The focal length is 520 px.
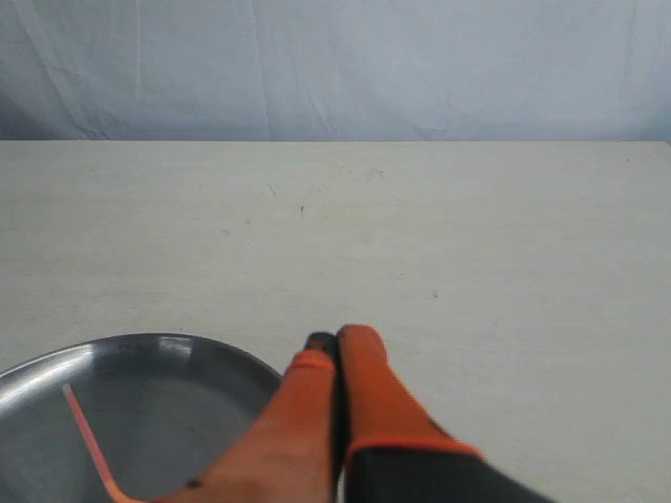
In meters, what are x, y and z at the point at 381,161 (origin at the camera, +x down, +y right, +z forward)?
(-0.083, 0.056, 0.616)

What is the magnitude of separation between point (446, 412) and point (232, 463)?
282 mm

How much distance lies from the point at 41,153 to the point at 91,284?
0.308m

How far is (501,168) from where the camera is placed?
1.953 feet

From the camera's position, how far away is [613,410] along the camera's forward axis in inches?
12.71

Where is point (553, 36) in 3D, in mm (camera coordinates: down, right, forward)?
(-226, 253, 603)

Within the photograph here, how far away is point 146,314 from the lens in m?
0.402

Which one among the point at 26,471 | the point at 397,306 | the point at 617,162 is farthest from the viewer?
the point at 617,162

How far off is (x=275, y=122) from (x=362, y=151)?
5.20 inches

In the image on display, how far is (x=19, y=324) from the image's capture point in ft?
1.300

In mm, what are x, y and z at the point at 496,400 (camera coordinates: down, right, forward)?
(108, 103, 331)

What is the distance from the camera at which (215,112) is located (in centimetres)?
68.9

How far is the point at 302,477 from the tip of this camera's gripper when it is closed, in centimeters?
5.7

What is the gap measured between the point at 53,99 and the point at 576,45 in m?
0.661

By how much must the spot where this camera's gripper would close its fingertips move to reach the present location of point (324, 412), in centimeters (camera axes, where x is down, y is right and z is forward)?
(-0.5, -0.3, -3.8)

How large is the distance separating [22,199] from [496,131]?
565 millimetres

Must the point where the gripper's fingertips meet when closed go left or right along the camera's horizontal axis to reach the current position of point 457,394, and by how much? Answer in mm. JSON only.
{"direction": "right", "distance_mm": 78}

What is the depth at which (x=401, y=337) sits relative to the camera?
37.7cm

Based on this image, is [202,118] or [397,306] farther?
[202,118]

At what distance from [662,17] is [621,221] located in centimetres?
26.4

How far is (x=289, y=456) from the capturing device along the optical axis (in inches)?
2.72

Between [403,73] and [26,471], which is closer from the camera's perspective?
[26,471]

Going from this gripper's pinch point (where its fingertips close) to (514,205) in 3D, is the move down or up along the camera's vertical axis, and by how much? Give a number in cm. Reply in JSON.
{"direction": "up", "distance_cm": 5.9}

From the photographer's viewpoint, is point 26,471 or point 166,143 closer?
point 26,471

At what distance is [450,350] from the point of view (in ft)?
1.199

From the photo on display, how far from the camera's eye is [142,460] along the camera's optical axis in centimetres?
29.7

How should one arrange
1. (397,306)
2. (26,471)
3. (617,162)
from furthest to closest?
(617,162), (397,306), (26,471)
